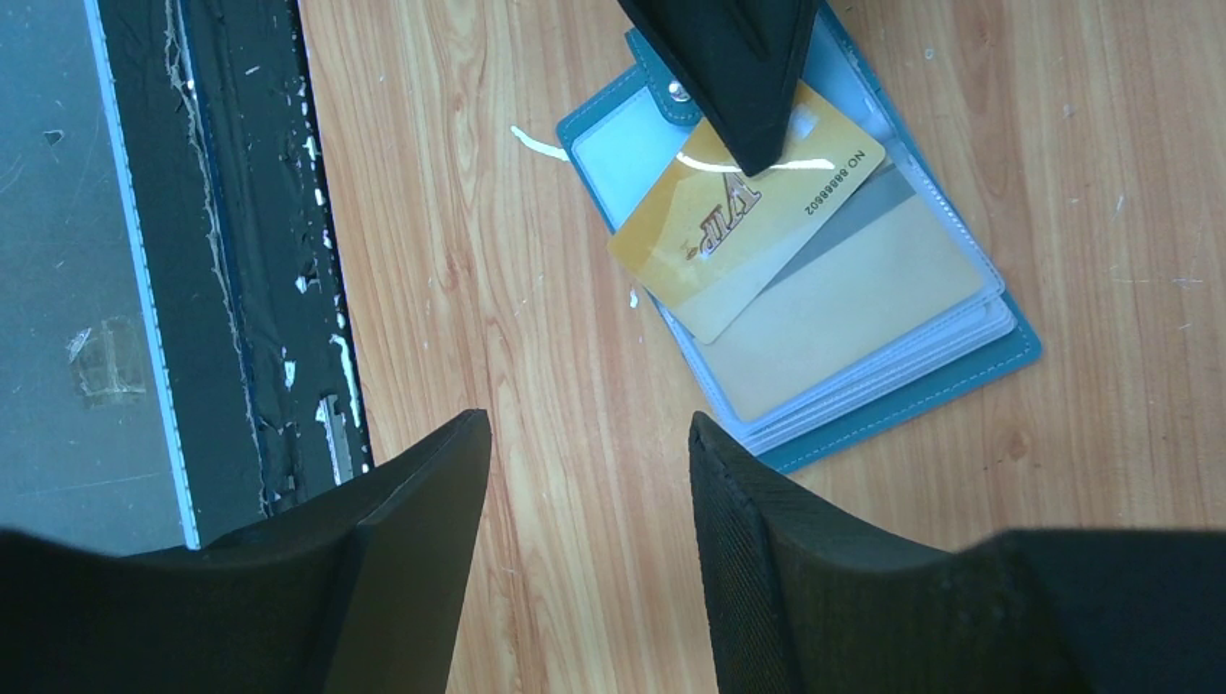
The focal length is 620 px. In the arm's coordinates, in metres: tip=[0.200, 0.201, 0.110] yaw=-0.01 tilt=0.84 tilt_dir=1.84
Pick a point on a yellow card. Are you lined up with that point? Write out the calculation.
Yellow card: pixel (722, 224)
Spot straight below the gripper: (666, 378)
Error right in the picture ≈ 0.022 m
Error up in the picture ≈ 0.056 m
Picture right, in the arm's axes = (cos(yaw), sin(yaw)) = (cos(-0.01), sin(-0.01)) = (1.000, -0.010)
Picture up, in the arm's axes = (-sin(yaw), cos(yaw)) = (0.010, 1.000)
Move = error right × picture right + error up × picture up = 0.022 × (1.000, -0.010) + 0.056 × (0.010, 1.000) = (0.023, 0.056) m
Goal = tip + move = (0.200, 0.201) + (0.023, 0.056) = (0.223, 0.257) m
Distance to move = √(0.023² + 0.056²) = 0.061 m
Lined up (within 0.02 m)? 0.061 ≥ 0.02, so no
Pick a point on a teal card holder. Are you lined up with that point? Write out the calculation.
Teal card holder: pixel (641, 93)
Spot straight below the gripper: (666, 378)
Error right in the picture ≈ -0.008 m
Error up in the picture ≈ 0.106 m
Picture right, in the arm's axes = (cos(yaw), sin(yaw)) = (cos(-0.01), sin(-0.01)) = (1.000, -0.010)
Picture up, in the arm's axes = (-sin(yaw), cos(yaw)) = (0.010, 1.000)
Move = error right × picture right + error up × picture up = -0.008 × (1.000, -0.010) + 0.106 × (0.010, 1.000) = (-0.007, 0.106) m
Goal = tip + move = (0.200, 0.201) + (-0.007, 0.106) = (0.193, 0.307) m
Distance to move = √((-0.007)² + 0.106²) = 0.106 m
Lined up (within 0.02 m)? 0.106 ≥ 0.02, so no
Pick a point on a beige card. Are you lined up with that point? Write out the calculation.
Beige card: pixel (895, 275)
Spot straight below the gripper: (666, 378)
Error right in the picture ≈ 0.078 m
Error up in the picture ≈ 0.038 m
Picture right, in the arm's axes = (cos(yaw), sin(yaw)) = (cos(-0.01), sin(-0.01)) = (1.000, -0.010)
Picture up, in the arm's axes = (-sin(yaw), cos(yaw)) = (0.010, 1.000)
Move = error right × picture right + error up × picture up = 0.078 × (1.000, -0.010) + 0.038 × (0.010, 1.000) = (0.078, 0.037) m
Goal = tip + move = (0.200, 0.201) + (0.078, 0.037) = (0.278, 0.238) m
Distance to move = √(0.078² + 0.037²) = 0.086 m
Lined up (within 0.02 m)? 0.086 ≥ 0.02, so no
